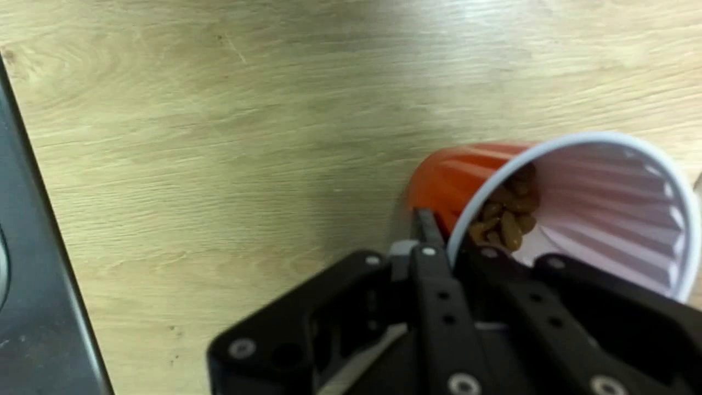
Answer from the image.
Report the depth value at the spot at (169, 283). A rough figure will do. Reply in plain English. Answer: From where the picture was taken, the spot at (169, 283) is about 34 cm away.
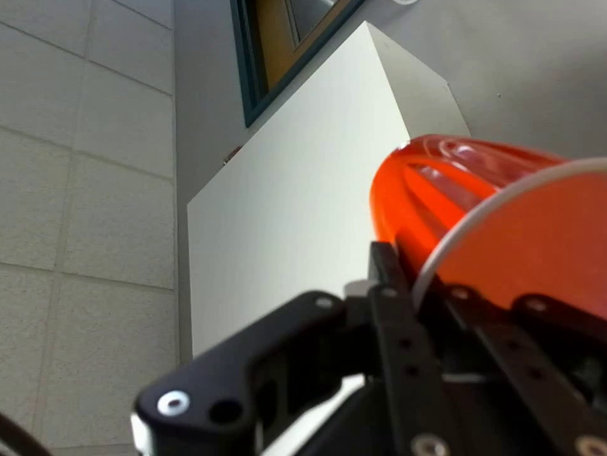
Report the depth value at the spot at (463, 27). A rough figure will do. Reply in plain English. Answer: From where the picture was taken, the spot at (463, 27) is about 111 cm away.
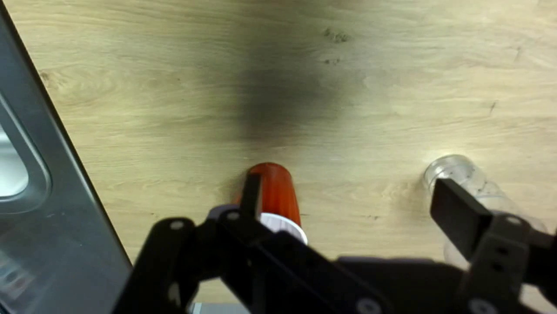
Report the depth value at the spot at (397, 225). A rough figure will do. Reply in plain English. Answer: From where the picture was taken, the spot at (397, 225) is about 50 cm away.
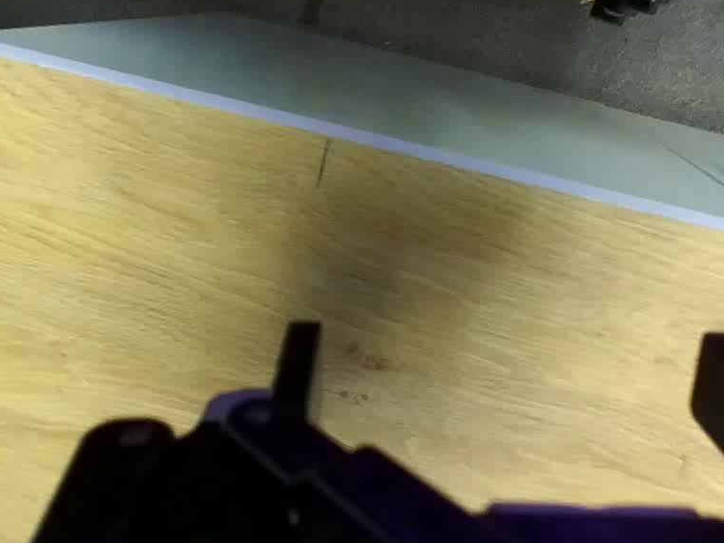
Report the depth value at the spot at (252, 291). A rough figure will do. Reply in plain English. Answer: From where the picture was taken, the spot at (252, 291) is about 39 cm away.
